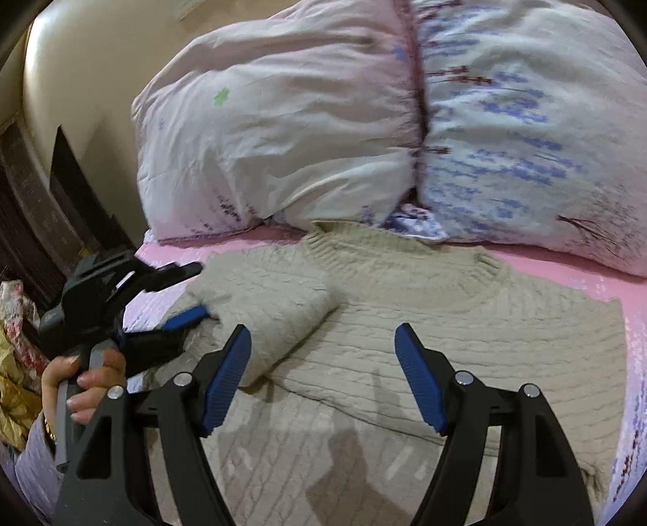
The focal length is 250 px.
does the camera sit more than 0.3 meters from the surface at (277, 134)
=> no
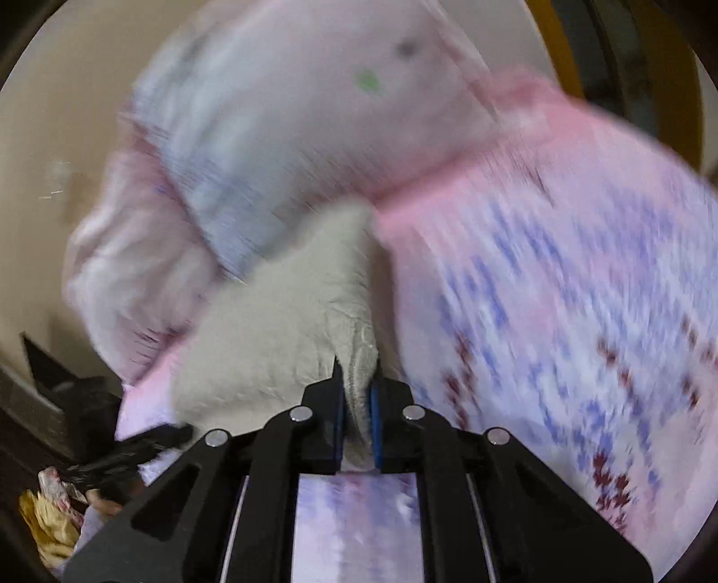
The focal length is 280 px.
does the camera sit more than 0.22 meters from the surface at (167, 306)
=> yes
